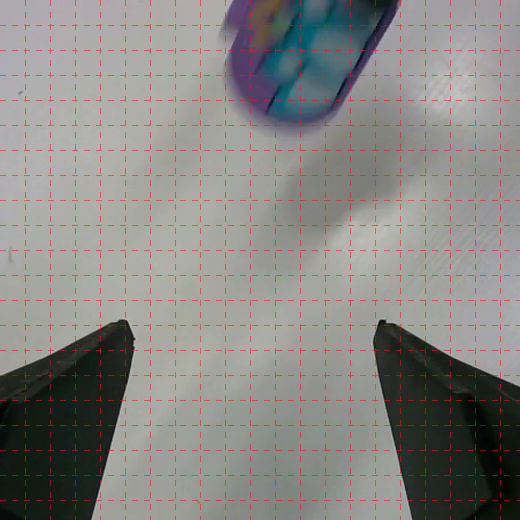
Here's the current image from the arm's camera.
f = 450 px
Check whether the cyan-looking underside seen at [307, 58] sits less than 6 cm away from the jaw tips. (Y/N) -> N
